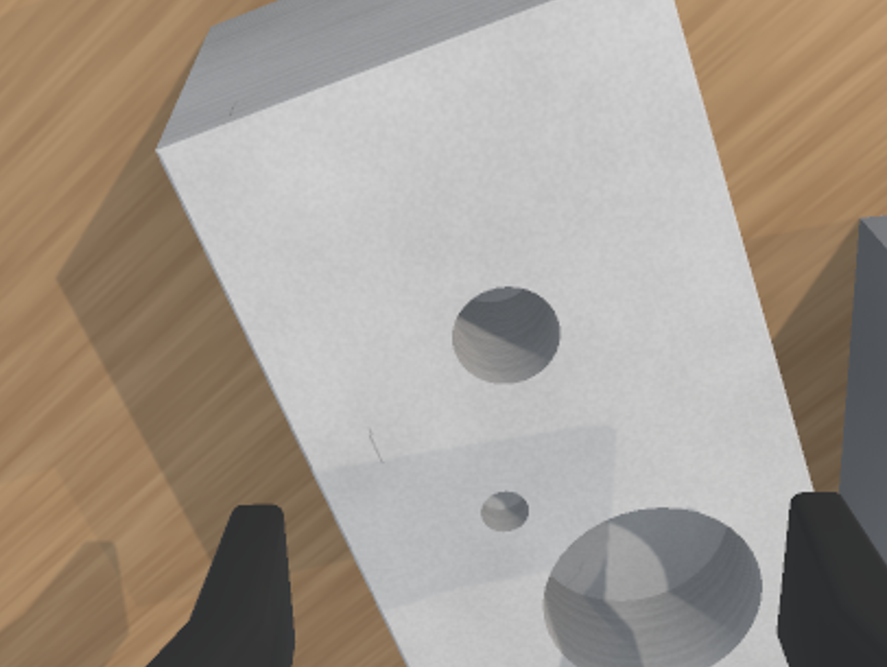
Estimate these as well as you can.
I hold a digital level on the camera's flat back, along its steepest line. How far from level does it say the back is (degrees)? ~26 degrees
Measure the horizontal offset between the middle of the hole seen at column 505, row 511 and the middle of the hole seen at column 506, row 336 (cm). ~2.9 cm
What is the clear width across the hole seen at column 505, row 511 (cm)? ~0.7 cm
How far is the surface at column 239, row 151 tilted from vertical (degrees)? ~90 degrees
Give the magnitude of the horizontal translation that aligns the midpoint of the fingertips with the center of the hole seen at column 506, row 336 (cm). ~2.3 cm
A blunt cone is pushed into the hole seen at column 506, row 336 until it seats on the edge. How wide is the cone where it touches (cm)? ~1.5 cm
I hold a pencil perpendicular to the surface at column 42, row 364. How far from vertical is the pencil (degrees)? ~0 degrees
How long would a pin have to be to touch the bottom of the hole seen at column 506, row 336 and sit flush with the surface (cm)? ~2.7 cm
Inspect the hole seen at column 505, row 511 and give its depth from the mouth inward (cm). ~0.6 cm
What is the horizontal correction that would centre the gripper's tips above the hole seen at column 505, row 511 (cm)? ~0.7 cm
